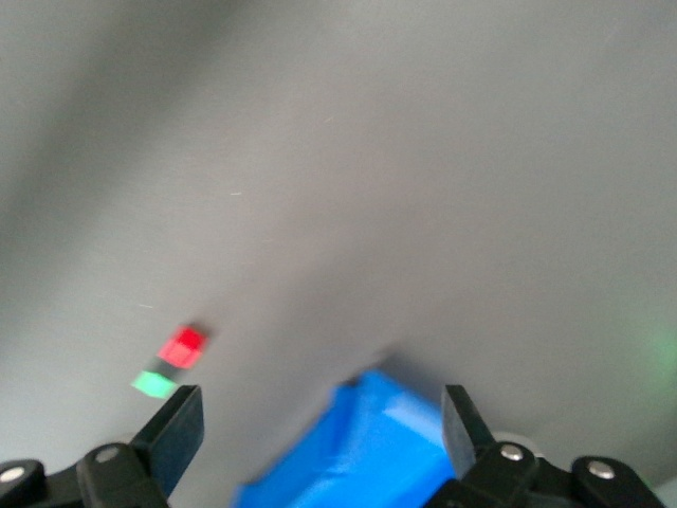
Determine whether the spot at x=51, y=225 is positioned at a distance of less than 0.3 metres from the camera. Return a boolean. False
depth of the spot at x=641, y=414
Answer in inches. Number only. 25
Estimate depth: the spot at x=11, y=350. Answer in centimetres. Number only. 57
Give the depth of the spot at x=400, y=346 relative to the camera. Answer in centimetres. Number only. 58
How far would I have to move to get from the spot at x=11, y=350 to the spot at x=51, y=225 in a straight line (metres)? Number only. 0.21
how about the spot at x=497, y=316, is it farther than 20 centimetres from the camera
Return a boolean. True
